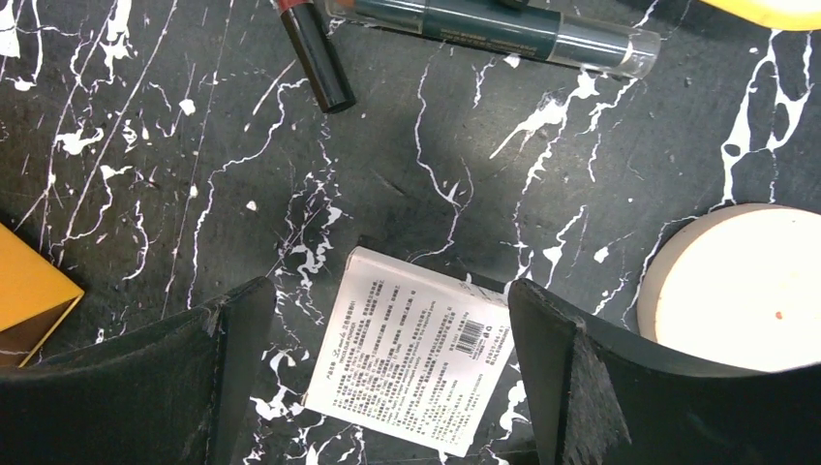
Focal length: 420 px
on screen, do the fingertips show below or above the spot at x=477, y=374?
Above
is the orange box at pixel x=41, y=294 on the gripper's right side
Nope
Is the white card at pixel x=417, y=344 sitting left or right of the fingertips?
Right
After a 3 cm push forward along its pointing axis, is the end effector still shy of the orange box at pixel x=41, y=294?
Nope
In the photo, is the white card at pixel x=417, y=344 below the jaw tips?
Yep
